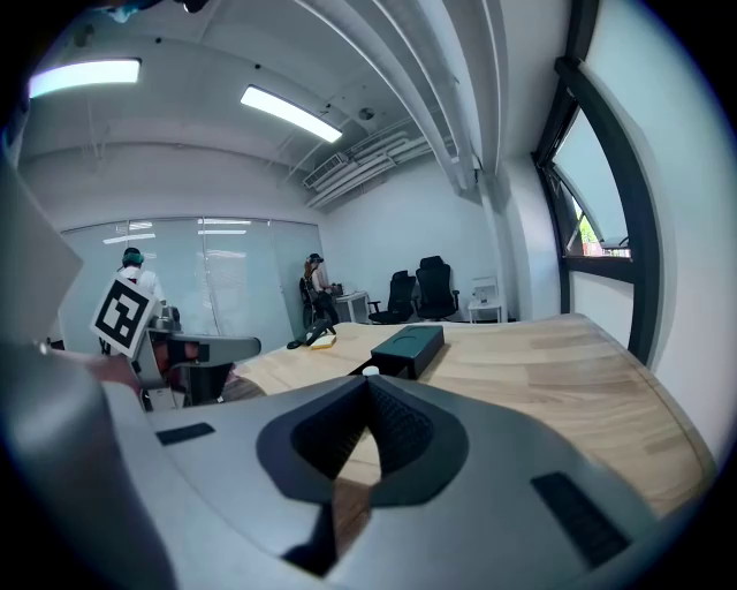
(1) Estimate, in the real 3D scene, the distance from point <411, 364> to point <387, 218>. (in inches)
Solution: 115.3 inches
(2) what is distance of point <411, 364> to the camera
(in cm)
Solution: 43.0 centimetres
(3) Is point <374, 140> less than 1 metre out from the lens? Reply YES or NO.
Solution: NO
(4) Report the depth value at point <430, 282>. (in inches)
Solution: 100.2 inches
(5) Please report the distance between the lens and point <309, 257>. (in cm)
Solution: 311.7 centimetres
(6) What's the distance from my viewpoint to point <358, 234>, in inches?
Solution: 130.4 inches
